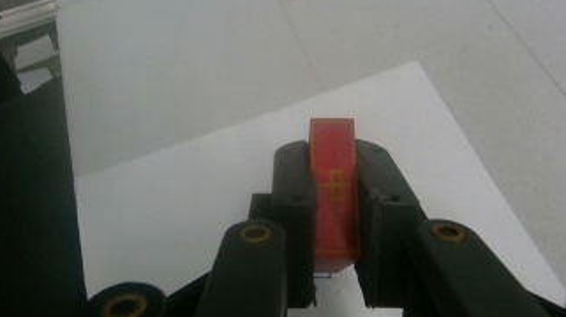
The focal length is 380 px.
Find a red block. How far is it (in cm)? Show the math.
Location: (332, 131)
Edges: (331, 118), (337, 269)
Apparent size = sqrt((337 - 331)**2 + (269 - 118)**2) = 151 px
Actual size ~ 3.7 cm
Distance from the camera = focal length * actual size / apparent size = 380 * 3.7 / 151 = 9.3 cm
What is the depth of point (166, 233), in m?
0.140
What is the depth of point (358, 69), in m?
0.167
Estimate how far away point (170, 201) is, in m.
0.145
